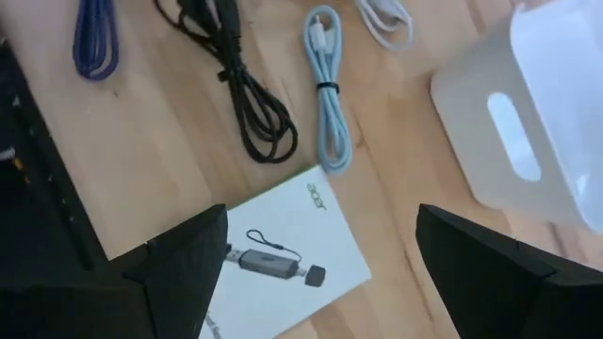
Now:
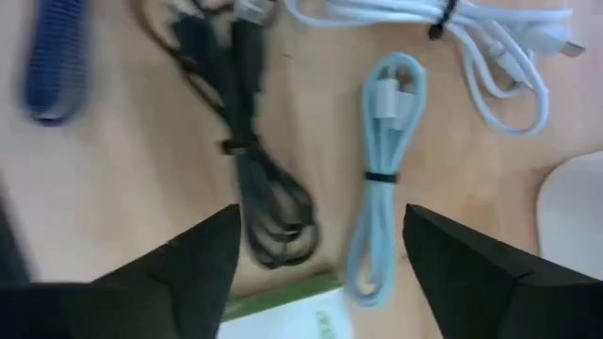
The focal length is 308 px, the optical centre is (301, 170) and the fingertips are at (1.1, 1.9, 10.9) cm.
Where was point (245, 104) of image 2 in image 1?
[232, 43]
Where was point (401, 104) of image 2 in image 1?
[328, 37]
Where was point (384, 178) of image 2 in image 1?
[330, 85]
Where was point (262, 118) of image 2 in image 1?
[244, 54]
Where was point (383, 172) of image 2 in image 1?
[328, 81]
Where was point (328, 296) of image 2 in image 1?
[311, 172]
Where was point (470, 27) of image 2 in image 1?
out of view
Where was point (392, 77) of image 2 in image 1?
[318, 22]
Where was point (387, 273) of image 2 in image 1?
[346, 147]
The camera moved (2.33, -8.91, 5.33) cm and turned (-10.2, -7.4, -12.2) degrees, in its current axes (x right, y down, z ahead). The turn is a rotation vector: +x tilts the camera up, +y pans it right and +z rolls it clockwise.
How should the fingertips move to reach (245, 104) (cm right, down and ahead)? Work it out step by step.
In image 1: (232, 43)
Lens distortion: small
With the camera's turn undone = (232, 43) rotated by (10.2, 7.4, 12.2) degrees = (305, -33)
Disparity in y = -33 - 104 = -137 px
Pixels from centre = -33 - 170 = -203 px
Depth = (focal length * move down - pixels from centre * move ahead) / disparity = (308 * (-8.91) - (-203) * 5.33) / (-137) = (-2744.28 - (-1081.99)) / (-137) = -1662.29 / (-137) = 12.1 cm
Right of the camera = (x - centre x) * depth / focal length = (245 - 301) * 12.1 / 308 = -2.2 cm
Down from the camera = (y - centre y) * depth / focal length = (104 - 170) * 12.1 / 308 = -2.6 cm
From the fingertips = (right, down, depth) - fingertips = (-2.2, -2.6, 12.1) - (1.1, 1.9, 10.9) = (-3.3, -4.5, 1.2) cm
Between the fingers? no
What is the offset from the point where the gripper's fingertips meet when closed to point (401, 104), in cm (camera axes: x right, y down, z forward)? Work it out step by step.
In image 1: (328, 37)
Lens distortion: small
With the camera's turn undone = (328, 37) rotated by (10.2, 7.4, 12.2) degrees = (411, -24)
Disparity in y = -24 - 104 = -128 px
Pixels from centre = -24 - 170 = -194 px
Depth = (focal length * move down - pixels from centre * move ahead) / disparity = (308 * (-8.91) - (-194) * 5.33) / (-128) = (-2744.28 - (-1034.02)) / (-128) = -1710.26 / (-128) = 13.4 cm
Right of the camera = (x - centre x) * depth / focal length = (401 - 301) * 13.4 / 308 = 4.4 cm
Down from the camera = (y - centre y) * depth / focal length = (104 - 170) * 13.4 / 308 = -2.9 cm
From the fingertips = (right, down, depth) - fingertips = (4.4, -2.9, 13.4) - (1.1, 1.9, 10.9) = (3.3, -4.8, 2.5) cm
Between the fingers? no
